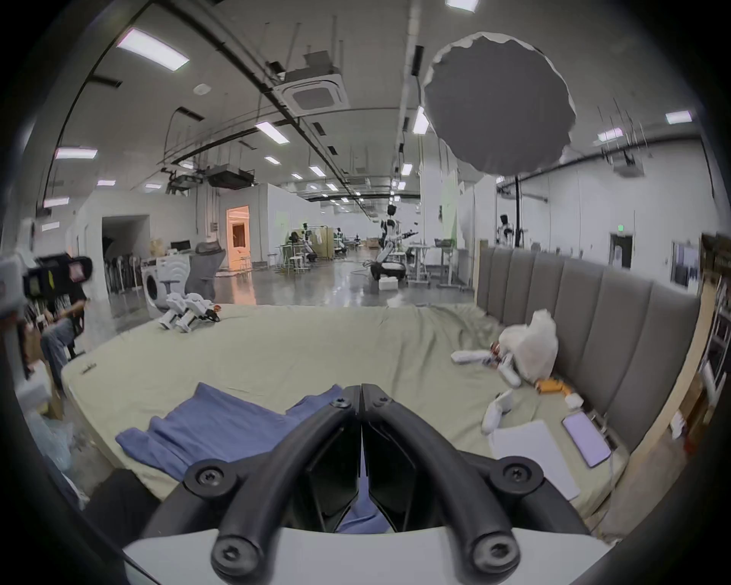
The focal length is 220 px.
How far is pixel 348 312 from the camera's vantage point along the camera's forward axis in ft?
3.71

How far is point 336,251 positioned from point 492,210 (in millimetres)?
5681

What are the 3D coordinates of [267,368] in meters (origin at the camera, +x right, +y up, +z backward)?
(-0.310, -0.237, -0.608)

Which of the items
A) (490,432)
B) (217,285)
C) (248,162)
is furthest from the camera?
(248,162)

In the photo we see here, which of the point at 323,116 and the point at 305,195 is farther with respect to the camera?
the point at 305,195

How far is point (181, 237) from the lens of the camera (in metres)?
5.53

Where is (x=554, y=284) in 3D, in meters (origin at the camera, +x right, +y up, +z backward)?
(0.611, 0.027, -0.530)

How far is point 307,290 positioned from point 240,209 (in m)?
5.28

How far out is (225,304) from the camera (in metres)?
1.27

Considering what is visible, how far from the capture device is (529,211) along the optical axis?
6967 millimetres

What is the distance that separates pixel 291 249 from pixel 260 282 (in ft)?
7.05

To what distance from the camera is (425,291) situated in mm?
3567

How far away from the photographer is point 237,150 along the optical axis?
18.204 ft

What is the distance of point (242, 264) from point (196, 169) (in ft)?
12.65

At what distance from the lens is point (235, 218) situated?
259.54 inches

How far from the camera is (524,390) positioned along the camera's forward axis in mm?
456

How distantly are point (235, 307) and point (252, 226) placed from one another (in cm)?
667.8

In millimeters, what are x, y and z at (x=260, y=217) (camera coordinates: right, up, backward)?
(-3596, 2575, -6560)

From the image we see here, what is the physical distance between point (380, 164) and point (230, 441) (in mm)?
8672

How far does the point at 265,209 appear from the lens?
21.251 feet

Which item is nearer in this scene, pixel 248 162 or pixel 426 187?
pixel 426 187

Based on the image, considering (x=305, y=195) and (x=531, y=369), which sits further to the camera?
(x=305, y=195)

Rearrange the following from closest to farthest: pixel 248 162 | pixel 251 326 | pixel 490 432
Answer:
pixel 490 432 → pixel 251 326 → pixel 248 162
